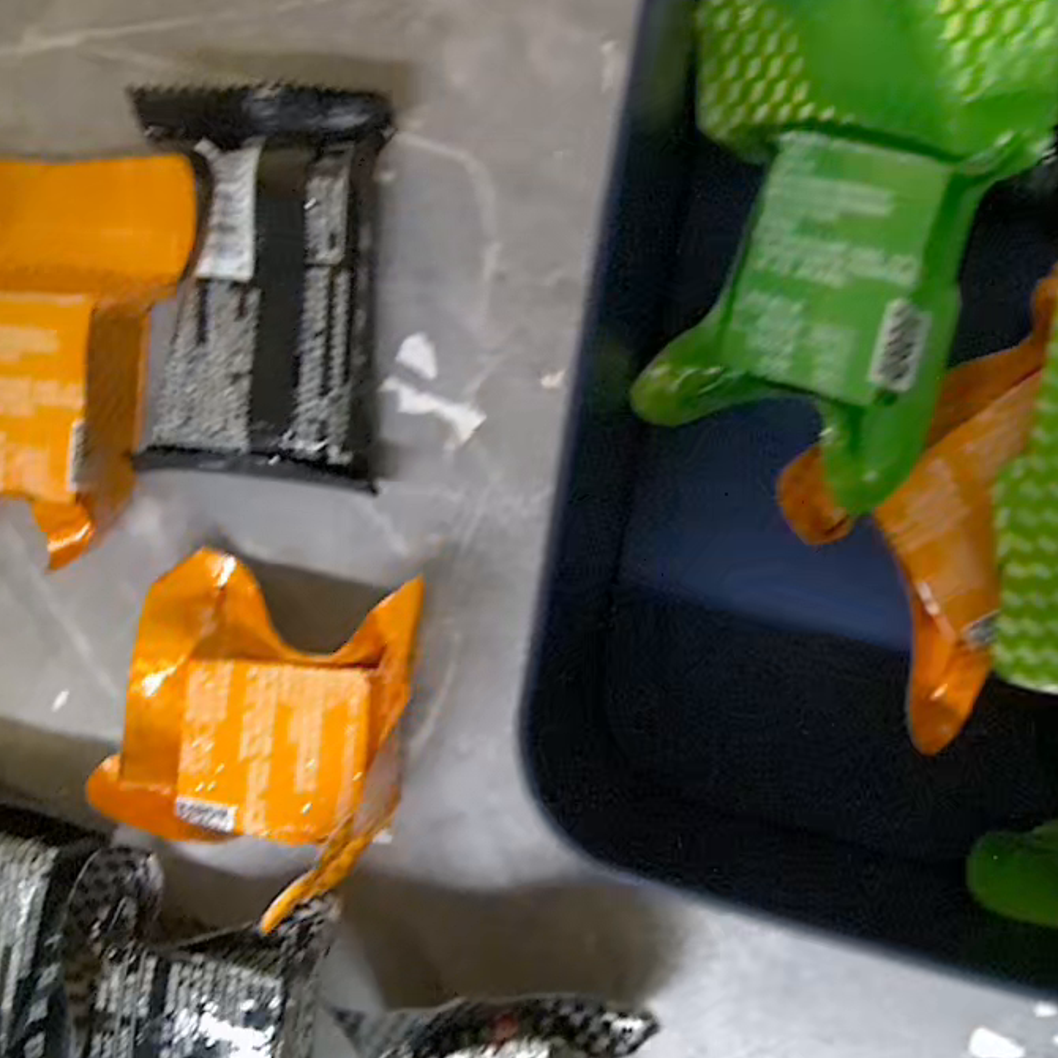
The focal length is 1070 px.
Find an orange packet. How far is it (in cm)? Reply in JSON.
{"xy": [258, 746], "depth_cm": 21.7}
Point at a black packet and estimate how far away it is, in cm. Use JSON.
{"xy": [258, 338], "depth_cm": 21.9}
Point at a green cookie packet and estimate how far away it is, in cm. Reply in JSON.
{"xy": [889, 95], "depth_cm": 19.0}
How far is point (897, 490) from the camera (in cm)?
19.3
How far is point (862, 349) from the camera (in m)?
0.187
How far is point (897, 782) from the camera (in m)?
0.210
